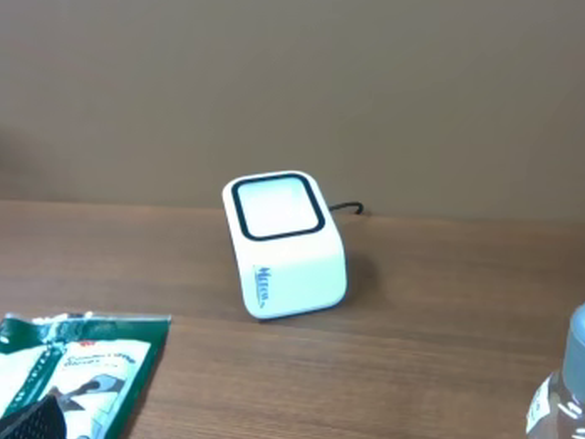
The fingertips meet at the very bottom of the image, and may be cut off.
[request] Compute the depth of the white barcode scanner in camera coordinates. [cm] Reply in plain English.
[reply] Roughly 44.8 centimetres.
[request] Give the distance from the end effector fingertips to the pale green packet @ <81, 357>. [cm] Reply in plain English.
[reply] 34.8 centimetres away.
[request] Tell me whether the white barcode scanner is left or right of the end effector. Reply in plain English.
[reply] I'm going with left.
